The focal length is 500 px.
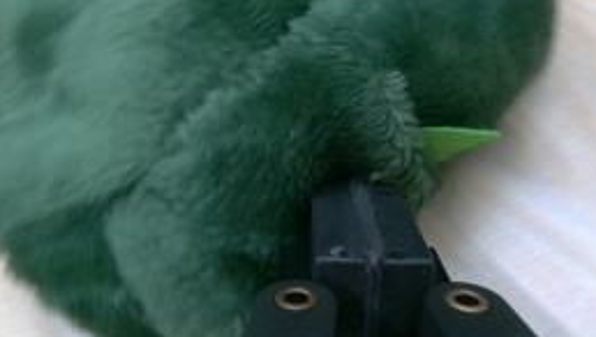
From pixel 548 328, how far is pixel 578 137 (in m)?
0.054

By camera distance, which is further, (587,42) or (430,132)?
(587,42)

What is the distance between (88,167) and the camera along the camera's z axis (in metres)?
0.102

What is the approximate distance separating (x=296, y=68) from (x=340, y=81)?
15 millimetres

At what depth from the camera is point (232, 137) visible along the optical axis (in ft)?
0.338

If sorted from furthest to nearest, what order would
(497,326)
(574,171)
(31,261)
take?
(574,171), (31,261), (497,326)

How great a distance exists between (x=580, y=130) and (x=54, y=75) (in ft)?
0.427

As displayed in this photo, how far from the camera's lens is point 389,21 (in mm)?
112

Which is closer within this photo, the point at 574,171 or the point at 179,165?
the point at 179,165

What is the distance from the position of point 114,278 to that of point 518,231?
0.097m

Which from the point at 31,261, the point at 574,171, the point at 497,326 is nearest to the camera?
the point at 497,326

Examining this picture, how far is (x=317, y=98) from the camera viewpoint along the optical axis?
93 millimetres

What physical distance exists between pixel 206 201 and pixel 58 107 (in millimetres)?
33

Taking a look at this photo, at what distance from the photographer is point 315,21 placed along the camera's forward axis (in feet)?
0.357

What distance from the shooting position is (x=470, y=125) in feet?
0.394

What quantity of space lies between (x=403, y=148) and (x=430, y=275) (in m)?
0.027

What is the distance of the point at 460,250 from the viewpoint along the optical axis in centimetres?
12.8

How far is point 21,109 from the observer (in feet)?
0.295

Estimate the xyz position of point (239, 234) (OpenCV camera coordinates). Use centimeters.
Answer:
(-1.0, 1.1, 8.5)

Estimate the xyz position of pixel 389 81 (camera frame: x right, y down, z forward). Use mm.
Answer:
(16, -15, 90)

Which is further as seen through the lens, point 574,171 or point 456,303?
point 574,171

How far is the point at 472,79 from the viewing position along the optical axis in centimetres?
12.2

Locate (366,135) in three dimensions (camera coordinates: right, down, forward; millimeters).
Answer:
(12, -6, 91)
